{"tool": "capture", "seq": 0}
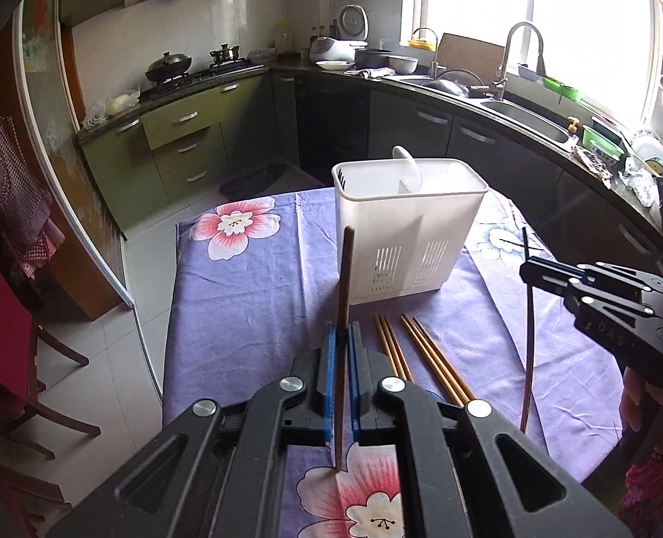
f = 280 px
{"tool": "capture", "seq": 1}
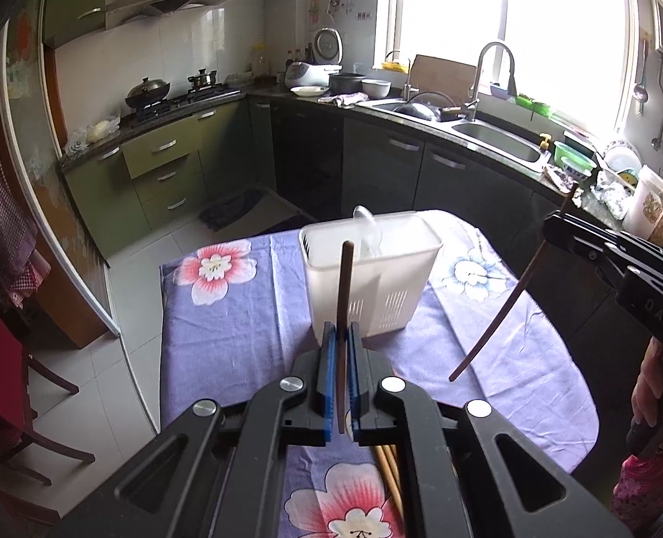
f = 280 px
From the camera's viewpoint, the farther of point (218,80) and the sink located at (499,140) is point (218,80).
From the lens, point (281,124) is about 55.9 inches away.
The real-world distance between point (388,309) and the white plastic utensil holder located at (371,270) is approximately 3.4 inches.
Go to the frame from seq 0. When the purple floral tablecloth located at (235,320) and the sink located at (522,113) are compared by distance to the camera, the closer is the purple floral tablecloth.
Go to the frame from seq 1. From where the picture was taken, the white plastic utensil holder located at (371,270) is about 10.6 inches away.
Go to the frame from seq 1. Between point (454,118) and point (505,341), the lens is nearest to point (505,341).
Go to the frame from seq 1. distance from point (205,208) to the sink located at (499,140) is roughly 74.5 inches
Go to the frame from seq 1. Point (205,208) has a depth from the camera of 72.7 inches.
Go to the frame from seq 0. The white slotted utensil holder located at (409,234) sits 10.0 inches from the camera.
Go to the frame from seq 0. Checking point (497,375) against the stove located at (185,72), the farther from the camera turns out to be the stove located at (185,72).
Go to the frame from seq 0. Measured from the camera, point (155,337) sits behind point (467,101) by 12.6 inches.
